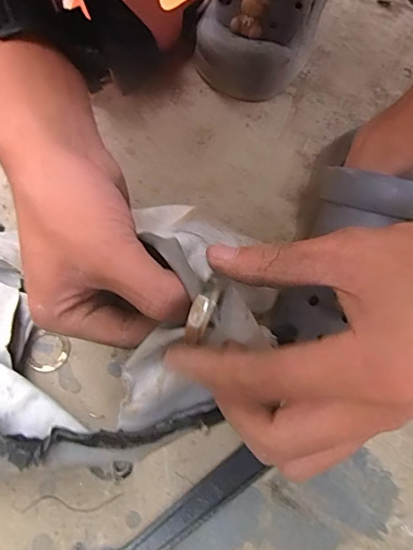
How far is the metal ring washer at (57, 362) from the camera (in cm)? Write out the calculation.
Endpoints: (59, 335), (40, 372)
Physical size ≈ 3.2 cm
Size in the image = sqrt((59 - 40)^2 + (372 - 335)^2) = 42 px
Focal length ≈ 460 px
Depth = focal length * physical size / size in the image = 460 * 3.2 / 42 = 35.0 cm
